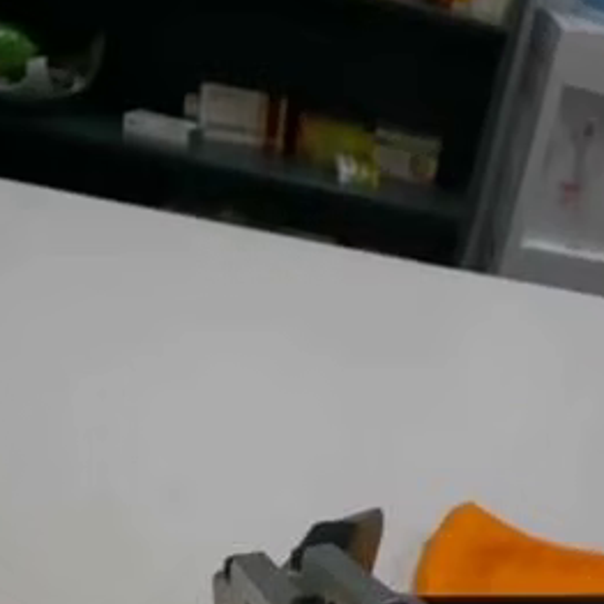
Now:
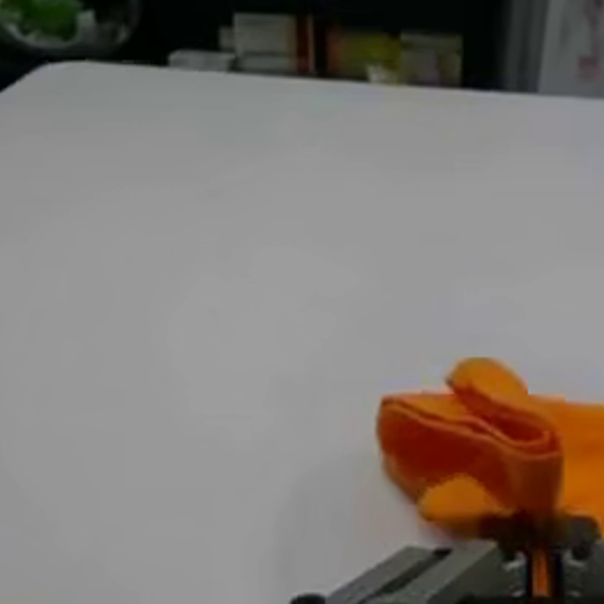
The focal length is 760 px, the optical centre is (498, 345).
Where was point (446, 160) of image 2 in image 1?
[442, 390]
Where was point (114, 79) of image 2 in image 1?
[28, 210]
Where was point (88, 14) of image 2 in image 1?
[41, 61]
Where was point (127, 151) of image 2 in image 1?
[19, 340]
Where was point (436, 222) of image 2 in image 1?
[431, 515]
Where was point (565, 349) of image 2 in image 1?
out of view
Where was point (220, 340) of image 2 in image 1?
out of view
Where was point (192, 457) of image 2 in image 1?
out of view
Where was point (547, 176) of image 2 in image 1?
[568, 429]
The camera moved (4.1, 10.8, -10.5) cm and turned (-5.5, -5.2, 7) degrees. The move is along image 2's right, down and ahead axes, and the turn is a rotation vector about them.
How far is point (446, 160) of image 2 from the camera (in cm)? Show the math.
Same point in image 1: (442, 390)
Lens distortion: small
Corrected for the turn = (442, 390) rotated by (5.5, 5.2, -7) degrees = (512, 319)
Disparity in y = 319 - 160 = 159 px
Pixels from centre = 319 - 345 = -26 px
Depth = (focal length * move down - pixels from centre * move ahead) / disparity = (760 * 10.8 - (-26) * (-10.5)) / 159 = (8208 - 273) / 159 = 7935 / 159 = 49.9 cm
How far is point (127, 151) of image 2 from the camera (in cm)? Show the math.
Same point in image 1: (19, 340)
Lens distortion: small
Corrected for the turn = (19, 340) rotated by (5.5, 5.2, -7) degrees = (108, 321)
Disparity in y = 321 - 151 = 170 px
Pixels from centre = 321 - 345 = -24 px
Depth = (focal length * move down - pixels from centre * move ahead) / disparity = (760 * 10.8 - (-24) * (-10.5)) / 170 = (8208 - 252) / 170 = 7956 / 170 = 46.8 cm
